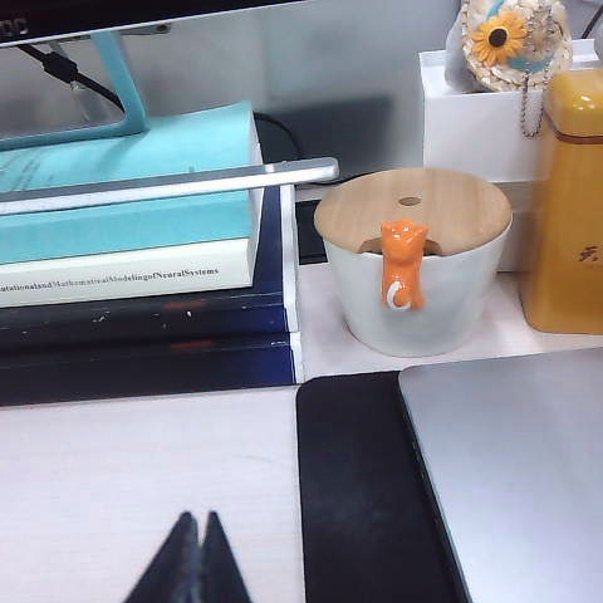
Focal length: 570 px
**Under 0.08 m from my fingertips to the laptop at pixel column 542, row 466?**
no

**Which way is the lidded mug at pixel column 413, row 259, left or right of the gripper jaws?**
right

**Distance the end effector must still advance to draw even with the lidded mug at pixel column 413, row 259? Answer in meters. Number only.**
0.181

